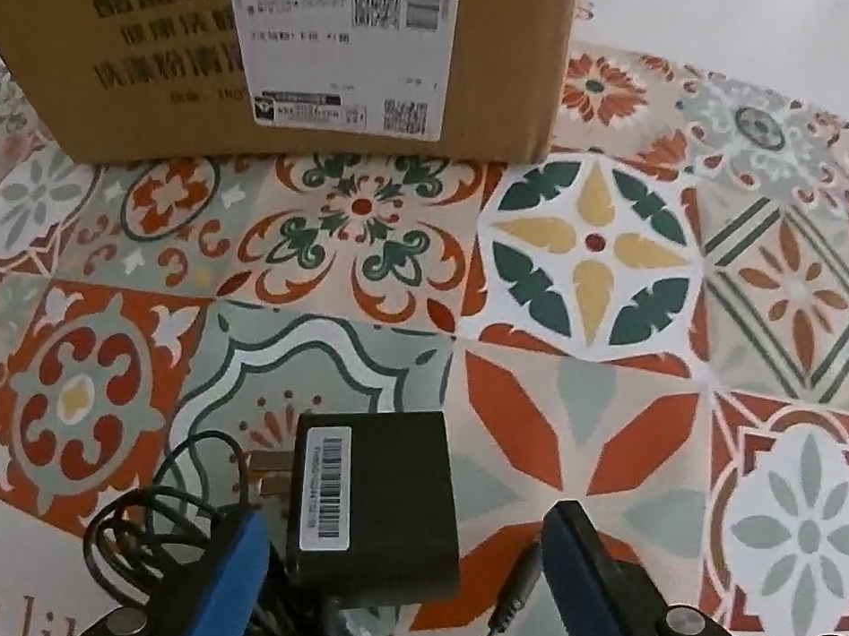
Query: Across, is the black power adapter at (374, 503) bigger than 8 centimetres? True or false?
Result: false
Query: Report the depth value at the black power adapter at (374, 503). A rough figure will do. Don't use digits.
Result: thirteen centimetres
Query: Depth of the patterned tile cloth from the viewer? A rough figure will do. Don't use digits.
Result: seventeen centimetres
